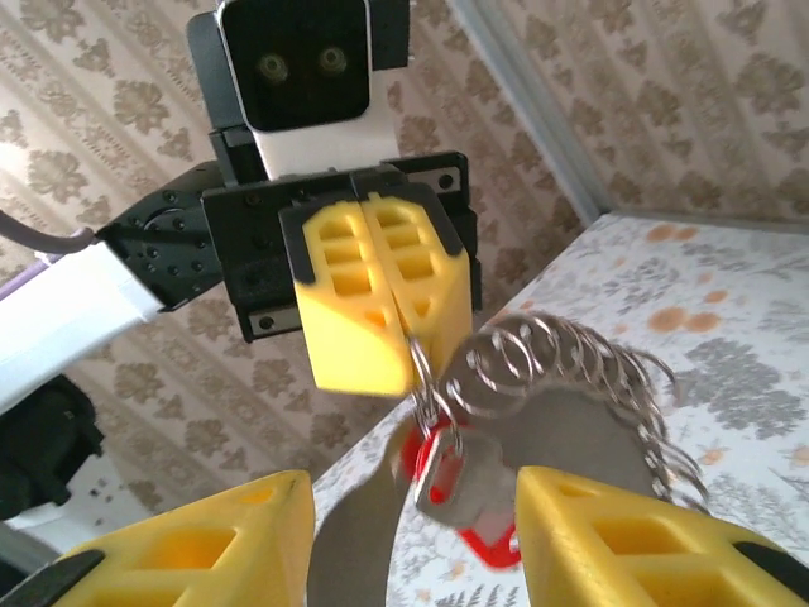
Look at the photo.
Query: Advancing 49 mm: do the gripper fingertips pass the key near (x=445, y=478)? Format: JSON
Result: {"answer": true}
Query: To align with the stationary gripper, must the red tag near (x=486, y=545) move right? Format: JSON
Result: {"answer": false}
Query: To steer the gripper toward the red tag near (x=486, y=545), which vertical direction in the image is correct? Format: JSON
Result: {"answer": "down"}
